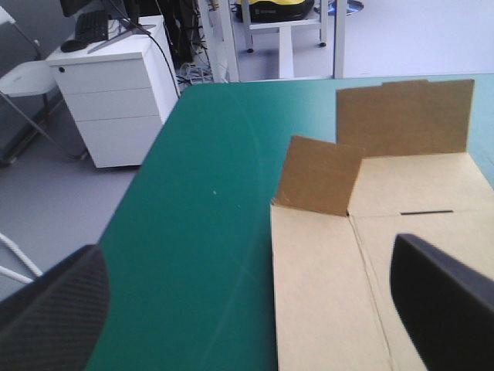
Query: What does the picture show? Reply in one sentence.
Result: A brown cardboard piece with raised flaps lies on a green tabletop between two dark, blurry gripper fingers, with white furniture in the background.
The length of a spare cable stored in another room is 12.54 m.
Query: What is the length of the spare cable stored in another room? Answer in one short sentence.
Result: The spare cable is 12.54 m long.
Query: How far must you still advance to be level with the box @ <417, 186>? [centimeters] A rough figure will do.
Result: 34
Query: How far does the box @ <417, 186> sit to either side of the jaws? [centimeters] A rough figure will do. Count right as positive.
Result: +22
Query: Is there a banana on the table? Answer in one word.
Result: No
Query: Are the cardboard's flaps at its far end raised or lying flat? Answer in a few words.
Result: Raised up
